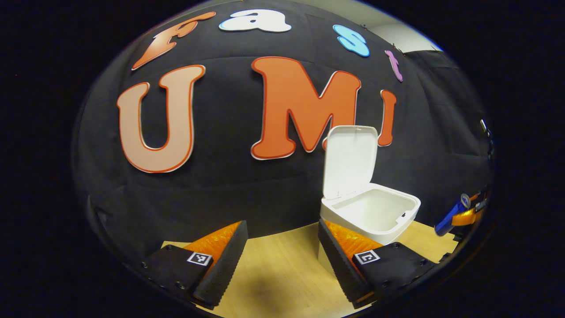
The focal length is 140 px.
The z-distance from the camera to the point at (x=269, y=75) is 0.298 m.
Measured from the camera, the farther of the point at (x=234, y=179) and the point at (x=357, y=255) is the point at (x=234, y=179).
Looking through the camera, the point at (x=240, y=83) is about 0.287 m away.
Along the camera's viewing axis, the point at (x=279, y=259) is 0.388 m out.
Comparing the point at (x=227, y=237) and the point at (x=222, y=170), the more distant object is the point at (x=222, y=170).
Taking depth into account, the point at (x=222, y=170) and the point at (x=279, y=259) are 0.389 m apart.
